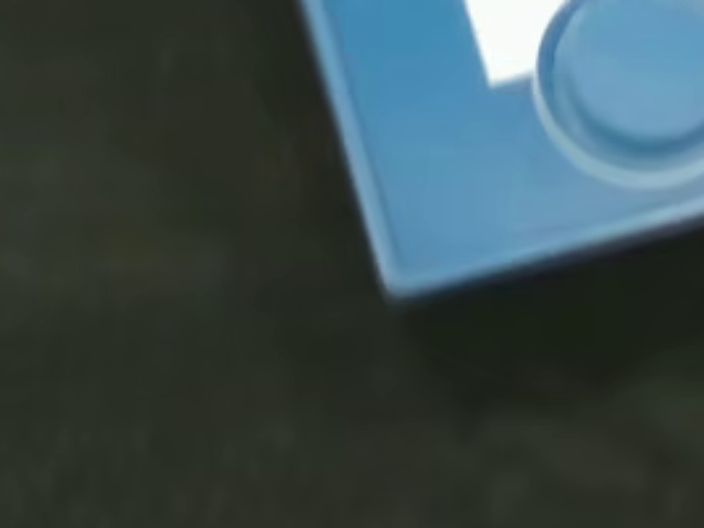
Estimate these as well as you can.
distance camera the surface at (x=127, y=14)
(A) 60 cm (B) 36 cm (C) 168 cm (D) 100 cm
B
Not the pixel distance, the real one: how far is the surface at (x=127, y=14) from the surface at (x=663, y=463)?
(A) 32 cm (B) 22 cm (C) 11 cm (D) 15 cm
D
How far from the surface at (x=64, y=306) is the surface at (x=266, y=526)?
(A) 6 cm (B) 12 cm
A
